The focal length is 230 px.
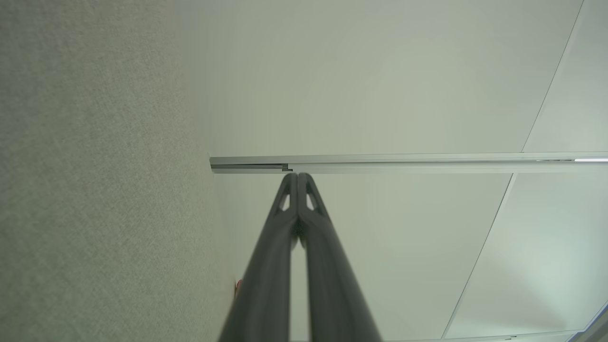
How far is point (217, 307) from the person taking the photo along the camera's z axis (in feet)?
1.31

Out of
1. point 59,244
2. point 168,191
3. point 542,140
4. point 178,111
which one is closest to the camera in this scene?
point 59,244

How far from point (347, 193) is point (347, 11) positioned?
0.51 meters

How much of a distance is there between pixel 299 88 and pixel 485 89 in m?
0.52

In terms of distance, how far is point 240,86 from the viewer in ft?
2.09

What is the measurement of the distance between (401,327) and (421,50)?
3.775 ft

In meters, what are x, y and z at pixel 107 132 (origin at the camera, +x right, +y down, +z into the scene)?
(-0.157, -0.025, 0.182)

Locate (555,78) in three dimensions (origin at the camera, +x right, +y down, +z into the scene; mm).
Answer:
(701, -241, 611)

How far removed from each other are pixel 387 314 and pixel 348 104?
0.94 m

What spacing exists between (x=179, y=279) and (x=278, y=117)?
49.0cm

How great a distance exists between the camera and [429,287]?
941mm

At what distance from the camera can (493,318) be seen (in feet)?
3.32

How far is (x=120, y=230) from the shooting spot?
19.0 cm

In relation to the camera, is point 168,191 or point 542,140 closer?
point 168,191

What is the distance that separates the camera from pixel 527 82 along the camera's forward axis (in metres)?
0.62

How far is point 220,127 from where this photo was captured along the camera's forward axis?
68.6 centimetres

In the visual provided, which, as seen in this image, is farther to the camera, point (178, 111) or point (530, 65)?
point (530, 65)

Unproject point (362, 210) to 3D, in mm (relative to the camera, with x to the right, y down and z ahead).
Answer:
(201, 157, 797)

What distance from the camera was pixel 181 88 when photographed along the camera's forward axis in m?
0.30

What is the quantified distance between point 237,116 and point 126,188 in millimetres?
502

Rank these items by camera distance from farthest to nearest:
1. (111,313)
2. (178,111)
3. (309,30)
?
(309,30) > (178,111) > (111,313)

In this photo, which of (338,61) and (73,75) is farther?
(338,61)

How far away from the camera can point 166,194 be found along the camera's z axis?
257 millimetres
